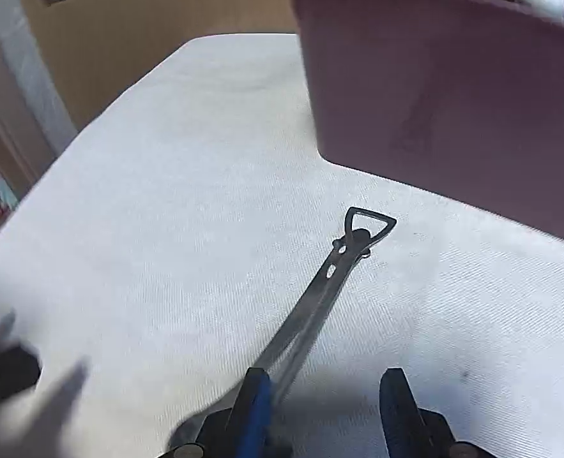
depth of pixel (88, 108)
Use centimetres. Around 57.8 cm.
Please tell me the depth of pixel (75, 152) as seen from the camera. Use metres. The camera is 0.277 m from pixel (75, 152).
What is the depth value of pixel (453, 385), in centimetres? Roughly 12.4 cm from the viewpoint.
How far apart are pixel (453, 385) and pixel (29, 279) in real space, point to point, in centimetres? Straight line: 22.5 cm.
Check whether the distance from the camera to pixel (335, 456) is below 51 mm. no
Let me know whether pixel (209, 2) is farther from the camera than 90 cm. no
